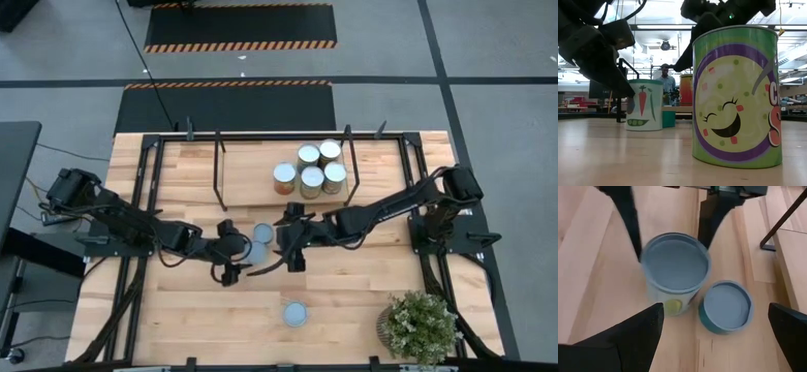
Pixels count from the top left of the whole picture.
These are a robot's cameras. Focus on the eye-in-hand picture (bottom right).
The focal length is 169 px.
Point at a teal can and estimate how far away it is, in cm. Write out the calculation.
Position in the image: (726, 304)
Edges: (716, 282), (733, 332)
Size in pixels = sqrt((733 - 716)^2 + (332 - 282)^2) = 53 px
Real size: about 6.3 cm
Depth = focal length * real size / size in pixels = 169 * 6.3 / 53 = 20.1 cm
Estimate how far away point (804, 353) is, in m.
0.076
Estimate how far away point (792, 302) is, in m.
0.219
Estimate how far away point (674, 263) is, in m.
0.162
